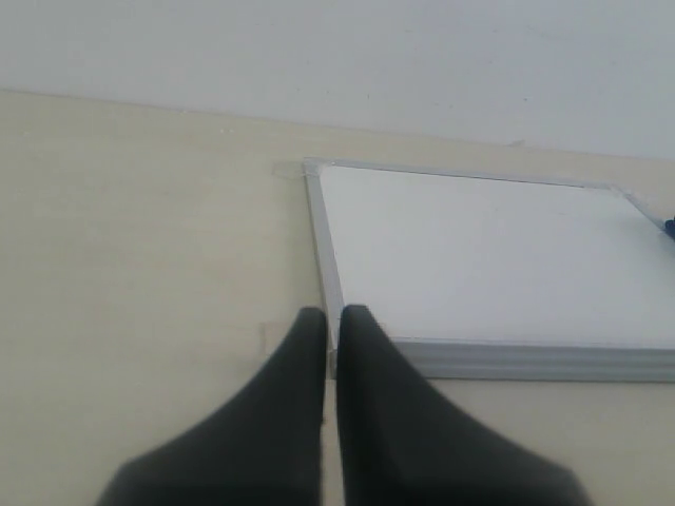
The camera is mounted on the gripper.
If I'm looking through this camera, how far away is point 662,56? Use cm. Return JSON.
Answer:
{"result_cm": 67}
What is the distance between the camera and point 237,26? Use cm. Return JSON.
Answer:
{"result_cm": 61}
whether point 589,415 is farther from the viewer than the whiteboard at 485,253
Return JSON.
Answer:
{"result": false}
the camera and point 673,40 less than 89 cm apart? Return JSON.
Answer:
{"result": true}
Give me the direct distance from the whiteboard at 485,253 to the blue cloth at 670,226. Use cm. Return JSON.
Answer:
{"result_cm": 23}
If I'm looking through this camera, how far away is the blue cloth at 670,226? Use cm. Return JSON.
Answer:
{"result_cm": 54}
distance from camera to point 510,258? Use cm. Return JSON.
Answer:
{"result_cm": 46}
